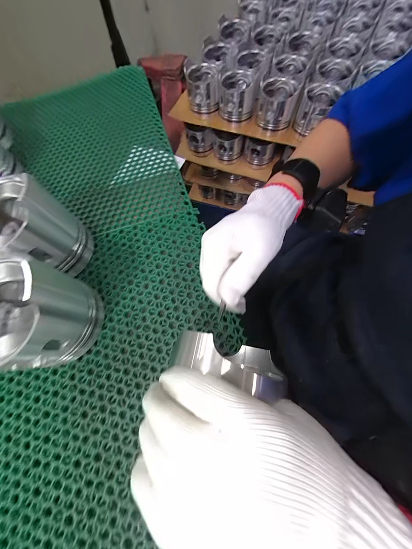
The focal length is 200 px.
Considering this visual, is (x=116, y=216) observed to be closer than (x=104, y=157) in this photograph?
Yes

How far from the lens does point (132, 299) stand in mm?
265

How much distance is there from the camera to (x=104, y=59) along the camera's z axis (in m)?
0.817

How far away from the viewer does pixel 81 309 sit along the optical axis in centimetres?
23.6

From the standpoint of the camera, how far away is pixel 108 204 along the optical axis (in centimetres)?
32.1

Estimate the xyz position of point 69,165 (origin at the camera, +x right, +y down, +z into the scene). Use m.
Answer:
(-0.241, -0.193, 0.358)

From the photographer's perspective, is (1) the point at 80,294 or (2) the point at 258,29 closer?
(1) the point at 80,294

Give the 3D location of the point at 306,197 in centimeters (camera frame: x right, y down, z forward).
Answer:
(11.2, -8.6, 22.6)

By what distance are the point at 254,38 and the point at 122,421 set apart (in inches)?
38.67

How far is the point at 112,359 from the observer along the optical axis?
0.241 m

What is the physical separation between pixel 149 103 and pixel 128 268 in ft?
1.150

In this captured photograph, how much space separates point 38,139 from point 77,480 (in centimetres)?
53.5

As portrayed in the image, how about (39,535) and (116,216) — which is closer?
(39,535)

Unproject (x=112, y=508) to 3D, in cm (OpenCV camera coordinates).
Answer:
(-9.0, 22.4, 19.4)

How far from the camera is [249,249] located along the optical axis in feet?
0.576

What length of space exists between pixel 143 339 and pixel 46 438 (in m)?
0.138

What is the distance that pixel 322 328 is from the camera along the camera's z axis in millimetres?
321

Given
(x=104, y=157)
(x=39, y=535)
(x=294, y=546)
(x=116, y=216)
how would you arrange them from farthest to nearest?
(x=104, y=157), (x=116, y=216), (x=39, y=535), (x=294, y=546)

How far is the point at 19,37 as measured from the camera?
98.8 cm

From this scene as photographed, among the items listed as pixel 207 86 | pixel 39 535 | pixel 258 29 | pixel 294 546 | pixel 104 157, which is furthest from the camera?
pixel 258 29

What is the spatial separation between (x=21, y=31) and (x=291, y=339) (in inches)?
68.81

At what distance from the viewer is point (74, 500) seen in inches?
7.78

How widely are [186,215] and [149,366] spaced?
0.211 meters
